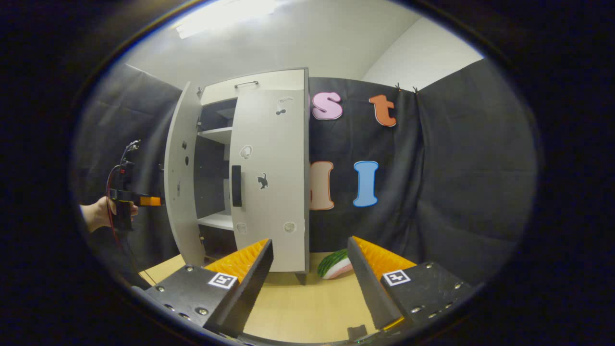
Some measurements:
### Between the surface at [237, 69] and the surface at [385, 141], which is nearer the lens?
The surface at [385, 141].

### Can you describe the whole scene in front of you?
A pale cabinet with an open door and some small stickers stands in a space lined with black fabric. Colourful letter shapes hang on the fabric to its right, and a hand at the left holds a dark device with an orange part. My two gripper jaws, with orange pads and printed markers, reach in from the bottom.

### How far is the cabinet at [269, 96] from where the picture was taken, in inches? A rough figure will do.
20 in.

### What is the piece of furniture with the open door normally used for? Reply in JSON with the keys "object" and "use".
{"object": "cabinet", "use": "storing things on shelves behind doors"}

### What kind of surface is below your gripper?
It is a flat, light wood-coloured surface.

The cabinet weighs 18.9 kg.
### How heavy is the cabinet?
The cabinet weighs 18.9 kg.

